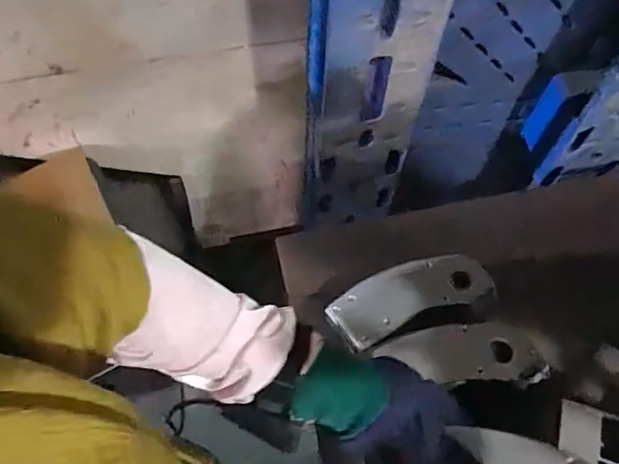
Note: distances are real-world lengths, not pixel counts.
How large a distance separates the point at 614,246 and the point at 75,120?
0.823m

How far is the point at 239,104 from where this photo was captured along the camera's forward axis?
941mm

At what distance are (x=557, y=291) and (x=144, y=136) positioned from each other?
72.4 cm

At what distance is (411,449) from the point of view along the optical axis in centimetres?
42.3

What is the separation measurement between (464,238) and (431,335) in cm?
19.4

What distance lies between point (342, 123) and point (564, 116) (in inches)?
16.77

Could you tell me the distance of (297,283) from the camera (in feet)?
2.247

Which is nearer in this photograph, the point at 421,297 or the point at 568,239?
the point at 421,297

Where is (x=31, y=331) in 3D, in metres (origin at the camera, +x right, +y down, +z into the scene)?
(-0.149, 0.053, 0.288)

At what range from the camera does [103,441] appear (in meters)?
0.242

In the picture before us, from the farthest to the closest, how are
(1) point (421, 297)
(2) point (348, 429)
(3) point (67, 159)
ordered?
1. (3) point (67, 159)
2. (1) point (421, 297)
3. (2) point (348, 429)

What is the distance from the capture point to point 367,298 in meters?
0.602

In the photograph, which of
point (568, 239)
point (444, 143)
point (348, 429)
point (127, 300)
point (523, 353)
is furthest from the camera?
point (444, 143)

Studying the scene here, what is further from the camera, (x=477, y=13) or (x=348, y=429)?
(x=477, y=13)

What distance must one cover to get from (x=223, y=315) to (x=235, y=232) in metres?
0.978

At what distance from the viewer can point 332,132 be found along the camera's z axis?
796 millimetres

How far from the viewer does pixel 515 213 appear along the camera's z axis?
0.715 meters

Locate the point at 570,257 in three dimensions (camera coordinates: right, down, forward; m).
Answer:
(0.329, 0.032, 0.688)

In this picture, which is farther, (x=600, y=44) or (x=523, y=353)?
(x=600, y=44)

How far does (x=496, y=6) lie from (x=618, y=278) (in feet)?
1.356

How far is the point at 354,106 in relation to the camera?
2.441 feet

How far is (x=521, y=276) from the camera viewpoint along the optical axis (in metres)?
0.699

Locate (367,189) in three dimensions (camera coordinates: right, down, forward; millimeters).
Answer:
(101, -75, 934)
